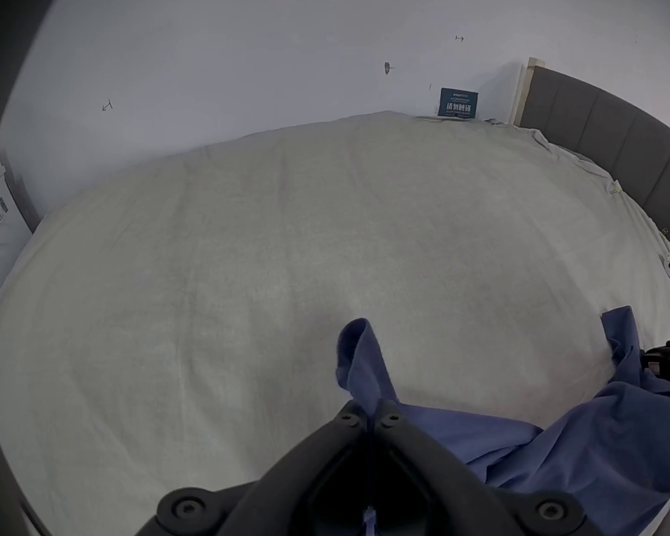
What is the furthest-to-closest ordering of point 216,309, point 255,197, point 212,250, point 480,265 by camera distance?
1. point 255,197
2. point 212,250
3. point 480,265
4. point 216,309

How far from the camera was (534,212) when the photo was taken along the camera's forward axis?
37.2 cm

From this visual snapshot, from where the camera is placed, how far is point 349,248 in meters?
0.327

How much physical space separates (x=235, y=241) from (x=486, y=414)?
14.16 inches

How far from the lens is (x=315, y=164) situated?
19.83 inches

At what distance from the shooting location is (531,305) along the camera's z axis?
0.819 feet

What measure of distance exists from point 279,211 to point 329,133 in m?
0.395

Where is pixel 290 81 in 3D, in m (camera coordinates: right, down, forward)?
(-0.164, -0.611, 0.721)

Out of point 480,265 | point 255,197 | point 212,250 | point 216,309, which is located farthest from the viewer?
point 255,197

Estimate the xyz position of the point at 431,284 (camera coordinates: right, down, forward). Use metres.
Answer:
(0.108, 0.018, 0.281)

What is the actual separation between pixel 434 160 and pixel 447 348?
0.429m

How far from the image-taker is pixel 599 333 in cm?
20.9

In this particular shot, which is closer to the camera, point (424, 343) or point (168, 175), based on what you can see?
point (424, 343)

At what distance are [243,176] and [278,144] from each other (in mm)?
188

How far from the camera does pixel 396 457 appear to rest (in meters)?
0.066

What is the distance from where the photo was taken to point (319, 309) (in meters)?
0.268

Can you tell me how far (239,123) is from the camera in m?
0.781

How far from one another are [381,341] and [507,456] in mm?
154

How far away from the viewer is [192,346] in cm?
24.3

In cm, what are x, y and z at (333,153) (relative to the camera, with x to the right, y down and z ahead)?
(-0.9, -25.0, 54.3)

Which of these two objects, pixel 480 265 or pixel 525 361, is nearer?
pixel 525 361

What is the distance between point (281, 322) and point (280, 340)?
2.1 cm

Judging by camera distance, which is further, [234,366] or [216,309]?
[216,309]
